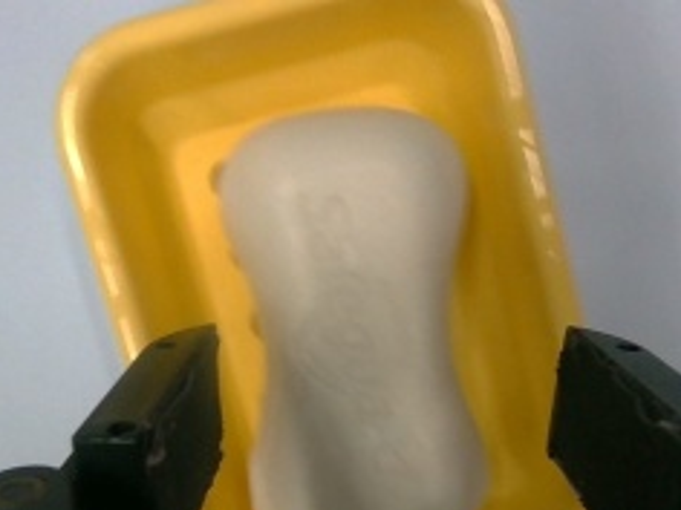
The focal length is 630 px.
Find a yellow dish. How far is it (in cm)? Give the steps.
Location: (220, 64)
Opposite edges: (125, 352), (562, 233)
Apparent span = √((562 - 125)² + (352 - 233)²) = 453 px
True span ≈ 9.3 cm
Distance from the camera = focal length · true span / apparent span = 630 · 9.3 / 453 = 12.9 cm
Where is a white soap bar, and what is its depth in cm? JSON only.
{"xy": [344, 180], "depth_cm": 11.8}
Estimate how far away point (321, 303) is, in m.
0.121
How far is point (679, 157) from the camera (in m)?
0.162
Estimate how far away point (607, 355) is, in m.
0.087
